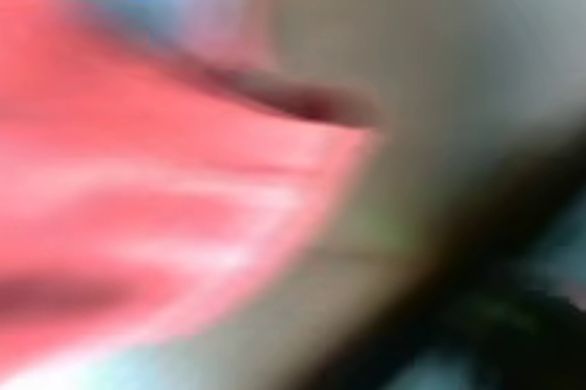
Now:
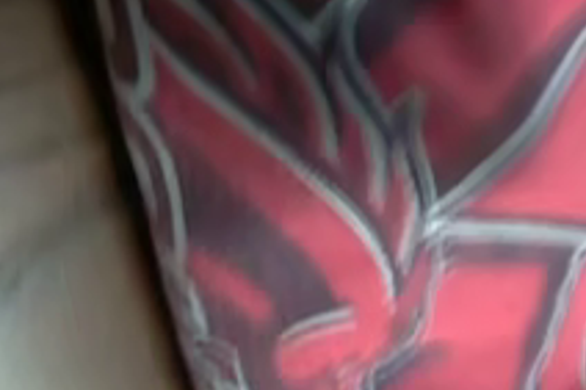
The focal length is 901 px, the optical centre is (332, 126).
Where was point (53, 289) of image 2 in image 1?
out of view
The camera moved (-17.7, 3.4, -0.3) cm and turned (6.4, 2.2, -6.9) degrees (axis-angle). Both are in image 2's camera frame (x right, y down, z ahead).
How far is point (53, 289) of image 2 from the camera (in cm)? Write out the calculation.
Same point in image 1: out of view, so can't triangulate
Depth ≈ 12.2 cm
